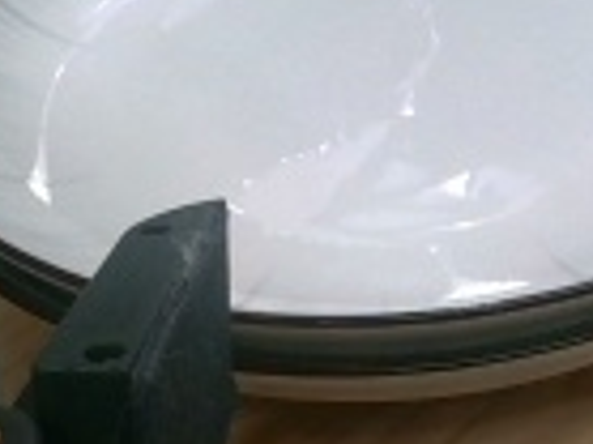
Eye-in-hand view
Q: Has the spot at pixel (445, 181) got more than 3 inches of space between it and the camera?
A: yes
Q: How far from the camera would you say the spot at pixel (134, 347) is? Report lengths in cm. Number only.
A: 7.1
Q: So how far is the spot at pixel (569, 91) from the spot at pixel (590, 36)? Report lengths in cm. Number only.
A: 1.9
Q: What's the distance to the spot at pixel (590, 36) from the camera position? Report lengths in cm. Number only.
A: 19.1
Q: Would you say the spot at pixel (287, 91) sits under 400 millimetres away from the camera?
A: yes
